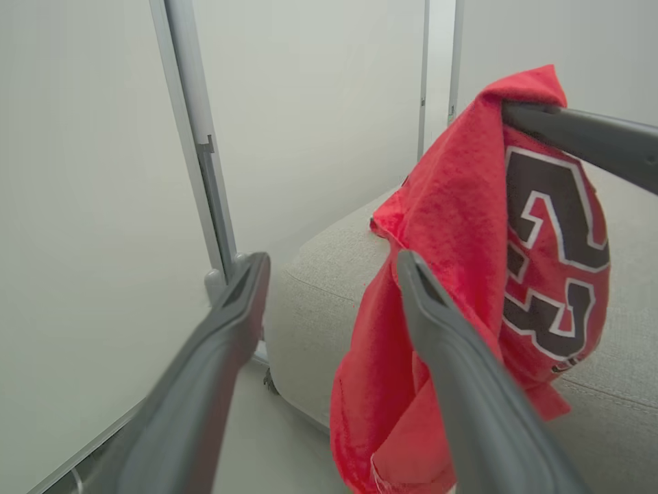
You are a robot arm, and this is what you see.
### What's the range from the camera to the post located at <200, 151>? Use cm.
63.9 centimeters

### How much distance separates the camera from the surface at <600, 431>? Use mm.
267 millimeters

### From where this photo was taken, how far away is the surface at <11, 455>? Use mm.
472 millimeters

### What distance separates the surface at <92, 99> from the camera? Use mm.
470 millimeters

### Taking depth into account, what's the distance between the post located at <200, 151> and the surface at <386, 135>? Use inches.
31.8 inches

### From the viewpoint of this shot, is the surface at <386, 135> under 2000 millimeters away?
yep

